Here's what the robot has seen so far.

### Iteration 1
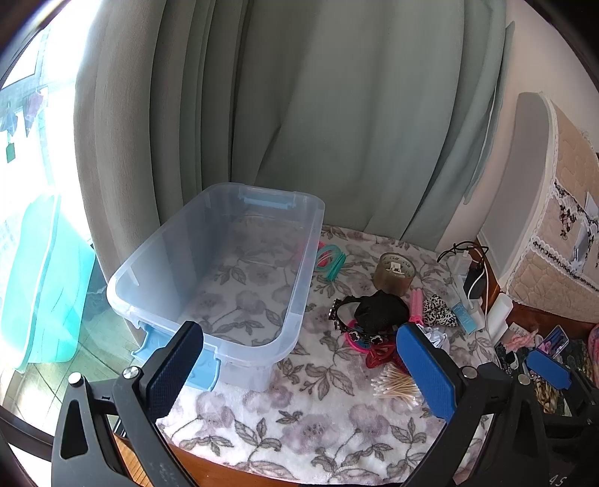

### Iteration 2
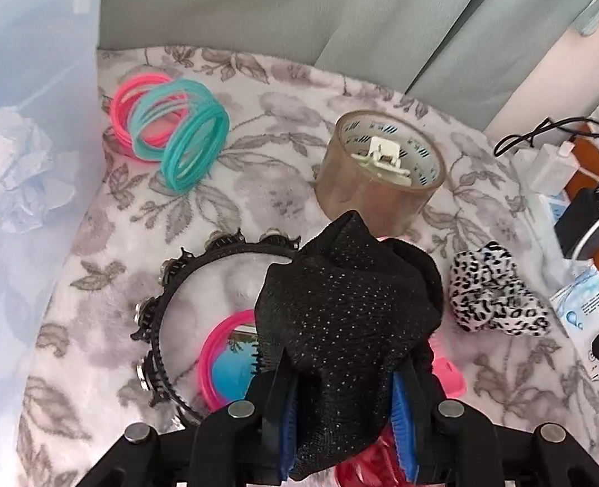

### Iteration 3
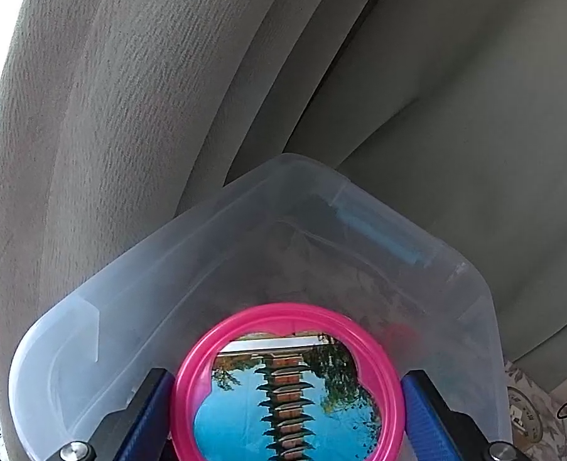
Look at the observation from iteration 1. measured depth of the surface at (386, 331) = 13.5 in.
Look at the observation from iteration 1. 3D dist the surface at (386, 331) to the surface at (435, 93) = 18.5 in.
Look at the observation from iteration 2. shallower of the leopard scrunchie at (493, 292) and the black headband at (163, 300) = The black headband.
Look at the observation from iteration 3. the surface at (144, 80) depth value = 5.0 in.
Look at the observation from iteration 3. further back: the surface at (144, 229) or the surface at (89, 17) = The surface at (144, 229).
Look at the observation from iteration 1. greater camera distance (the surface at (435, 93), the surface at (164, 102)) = The surface at (435, 93).
